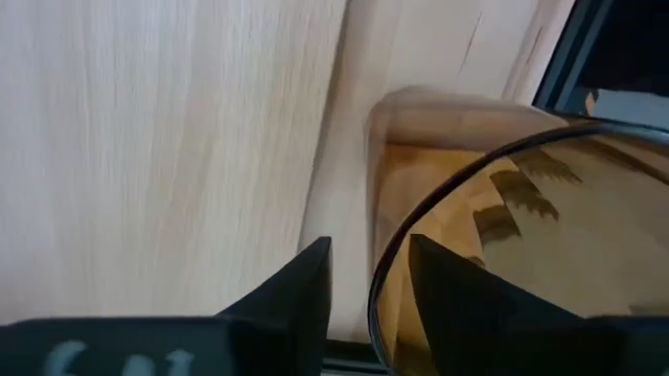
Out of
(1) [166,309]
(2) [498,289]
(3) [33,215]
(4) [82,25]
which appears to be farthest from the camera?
(1) [166,309]

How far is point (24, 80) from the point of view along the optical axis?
0.536 ft

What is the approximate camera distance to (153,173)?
0.18 m

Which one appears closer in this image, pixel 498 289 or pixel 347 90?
pixel 498 289

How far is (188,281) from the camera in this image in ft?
0.71

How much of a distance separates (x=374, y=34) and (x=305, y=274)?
6.37 inches

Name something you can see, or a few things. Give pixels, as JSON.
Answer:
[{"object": "amber cup", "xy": [501, 240]}]

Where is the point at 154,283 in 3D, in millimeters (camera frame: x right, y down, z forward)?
(-118, 59, 216)

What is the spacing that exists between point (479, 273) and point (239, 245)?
0.16 meters

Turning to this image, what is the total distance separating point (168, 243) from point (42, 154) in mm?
80

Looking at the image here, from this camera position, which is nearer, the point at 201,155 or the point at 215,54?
the point at 215,54

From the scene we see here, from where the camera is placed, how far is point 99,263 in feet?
0.68

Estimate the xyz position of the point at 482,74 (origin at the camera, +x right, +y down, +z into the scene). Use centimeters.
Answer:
(8.8, -7.1, 20.5)

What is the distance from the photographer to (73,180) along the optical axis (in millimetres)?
185

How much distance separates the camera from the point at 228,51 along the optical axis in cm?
16.1

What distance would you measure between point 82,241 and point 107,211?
3.0 cm

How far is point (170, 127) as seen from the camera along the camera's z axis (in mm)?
175

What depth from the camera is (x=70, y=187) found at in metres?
0.19
